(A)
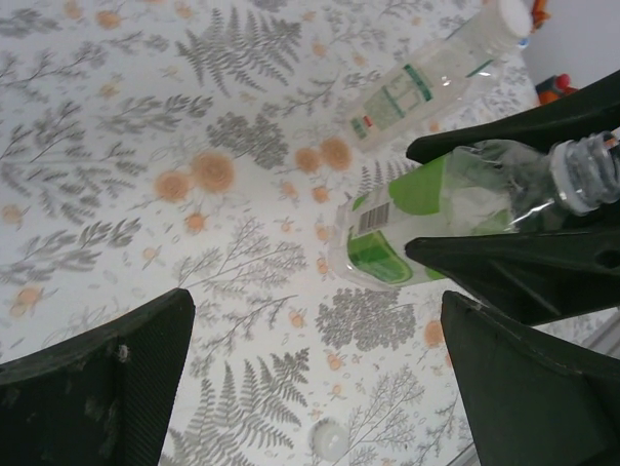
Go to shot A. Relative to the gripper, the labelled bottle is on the right.
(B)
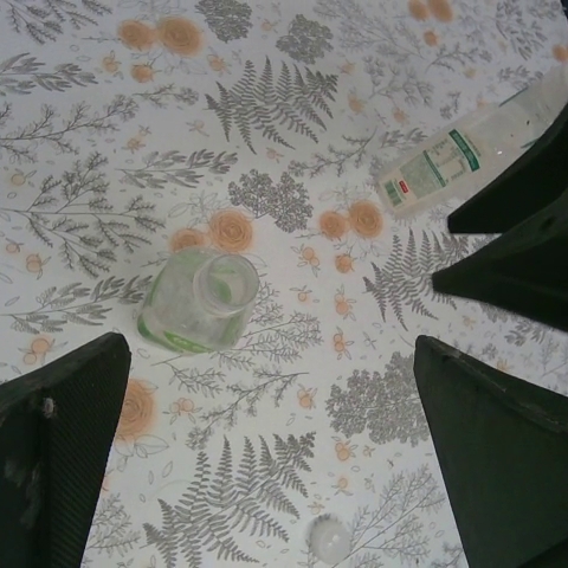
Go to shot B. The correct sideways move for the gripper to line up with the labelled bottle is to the right.
